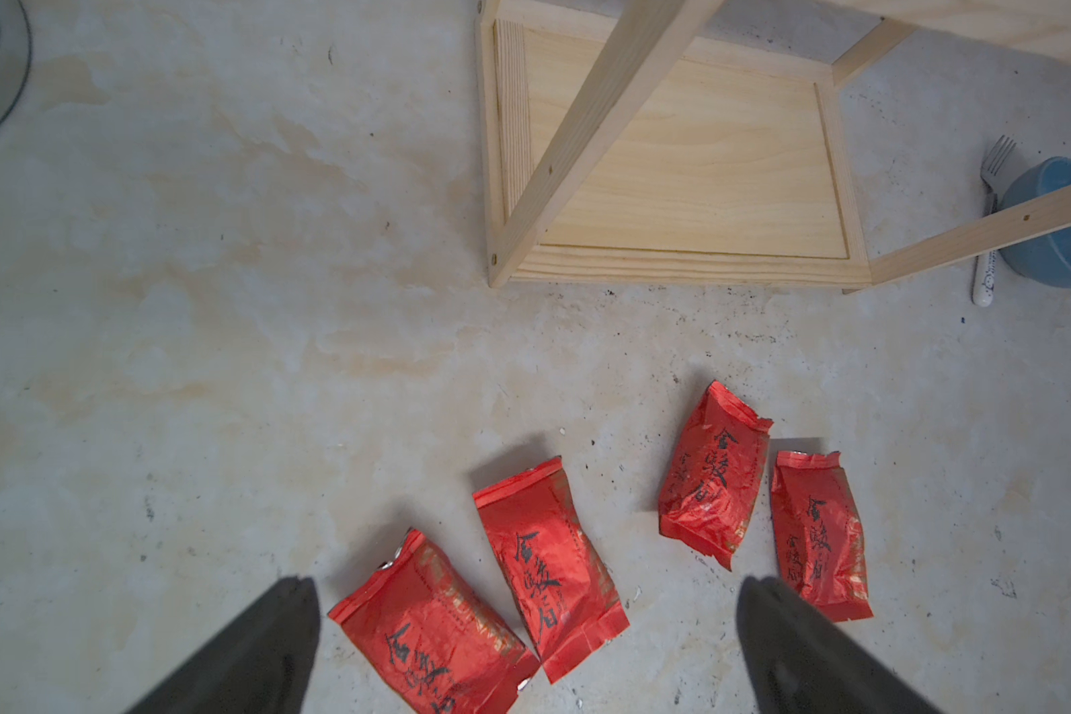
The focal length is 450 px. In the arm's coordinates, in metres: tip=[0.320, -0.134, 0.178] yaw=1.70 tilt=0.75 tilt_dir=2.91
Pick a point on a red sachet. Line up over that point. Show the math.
Red sachet: pixel (555, 572)
Where the gripper would land: (423, 500)
Gap right in the picture ~ 0.070 m
Gap up in the picture ~ -0.035 m
Picture right, in the arm's axes = (cos(yaw), sin(yaw)) = (cos(1.70), sin(1.70)) = (-0.129, 0.992)
Picture up, in the arm's axes = (-sin(yaw), cos(yaw)) = (-0.992, -0.129)
Move = gap right * picture right + gap up * picture up = 0.070 * (-0.129, 0.992) + (-0.035) * (-0.992, -0.129) = (0.026, 0.074) m
New position = tip + move = (0.320, -0.134) + (0.026, 0.074) = (0.346, -0.060) m
Length of the move = sqrt(0.026**2 + 0.074**2) = 0.078 m
Lined up before moving (within 0.02 m)? 0.078 >= 0.02, so no
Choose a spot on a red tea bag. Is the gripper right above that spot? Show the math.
Red tea bag: pixel (721, 454)
Where the gripper would land: (423, 500)
Gap right in the picture ~ 0.175 m
Gap up in the picture ~ 0.022 m
Picture right, in the arm's axes = (cos(yaw), sin(yaw)) = (cos(1.70), sin(1.70)) = (-0.129, 0.992)
Picture up, in the arm's axes = (-sin(yaw), cos(yaw)) = (-0.992, -0.129)
Move = gap right * picture right + gap up * picture up = 0.175 * (-0.129, 0.992) + 0.022 * (-0.992, -0.129) = (-0.044, 0.171) m
New position = tip + move = (0.320, -0.134) + (-0.044, 0.171) = (0.276, 0.037) m
Length of the move = sqrt((-0.044)**2 + 0.171**2) = 0.177 m
Lined up (within 0.02 m)? 0.177 >= 0.02, so no
